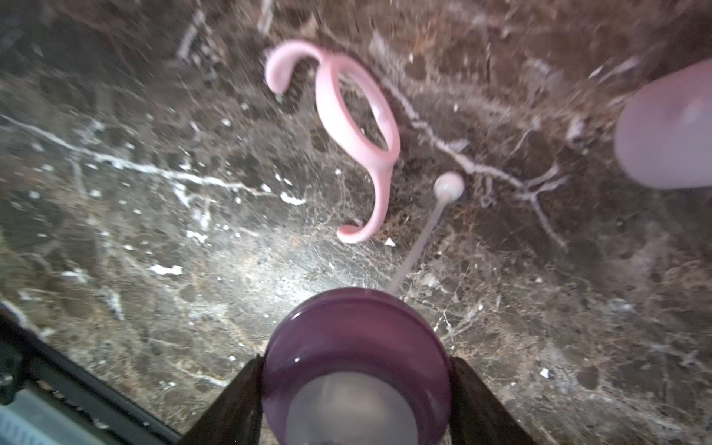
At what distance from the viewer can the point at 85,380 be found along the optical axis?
0.837 ft

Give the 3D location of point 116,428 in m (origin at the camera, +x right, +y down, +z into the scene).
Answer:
(-0.242, 0.192, 0.256)

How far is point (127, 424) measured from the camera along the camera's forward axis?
0.25 metres

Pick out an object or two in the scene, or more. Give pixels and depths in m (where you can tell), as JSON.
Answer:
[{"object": "purple collar", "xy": [356, 346], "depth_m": 0.071}, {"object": "thin pale straw", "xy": [412, 260], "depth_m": 0.195}, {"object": "dome cap", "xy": [670, 131]}]

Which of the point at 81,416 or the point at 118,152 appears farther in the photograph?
the point at 81,416

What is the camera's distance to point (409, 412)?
2.80 inches

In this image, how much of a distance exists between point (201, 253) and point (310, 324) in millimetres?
188

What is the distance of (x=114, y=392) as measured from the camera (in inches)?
9.90

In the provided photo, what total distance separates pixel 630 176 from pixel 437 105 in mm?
136

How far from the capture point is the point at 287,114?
196mm

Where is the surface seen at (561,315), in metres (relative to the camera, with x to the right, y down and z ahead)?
(0.154, 0.059, 0.183)

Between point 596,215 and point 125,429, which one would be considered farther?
point 125,429

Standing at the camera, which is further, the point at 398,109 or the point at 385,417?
the point at 398,109

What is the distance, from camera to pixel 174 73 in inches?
8.09

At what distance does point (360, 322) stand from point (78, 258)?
314 millimetres

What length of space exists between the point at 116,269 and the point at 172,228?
0.239ft

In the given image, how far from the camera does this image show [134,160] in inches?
8.64

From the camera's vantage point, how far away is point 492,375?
0.20 meters
